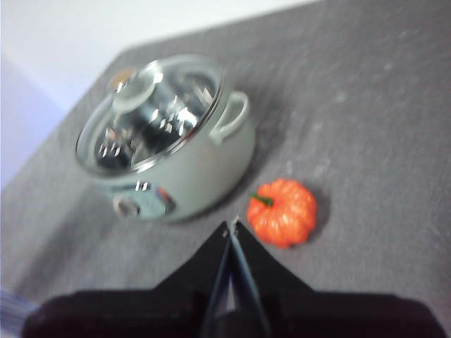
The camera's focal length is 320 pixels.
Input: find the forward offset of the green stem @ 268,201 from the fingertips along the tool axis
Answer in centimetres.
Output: 21.5 cm
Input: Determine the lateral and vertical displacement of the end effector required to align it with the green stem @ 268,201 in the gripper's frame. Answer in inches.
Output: right 1.8 in, then down 3.8 in
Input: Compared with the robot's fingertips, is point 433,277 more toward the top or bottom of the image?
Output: bottom
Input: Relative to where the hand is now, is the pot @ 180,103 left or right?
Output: left
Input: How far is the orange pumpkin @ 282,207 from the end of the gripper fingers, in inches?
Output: 9.3 in
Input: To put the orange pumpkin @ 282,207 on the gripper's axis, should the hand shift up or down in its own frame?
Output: down
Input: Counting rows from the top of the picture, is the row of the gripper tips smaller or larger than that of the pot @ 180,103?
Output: larger
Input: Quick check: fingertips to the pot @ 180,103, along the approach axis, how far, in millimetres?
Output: 426 mm
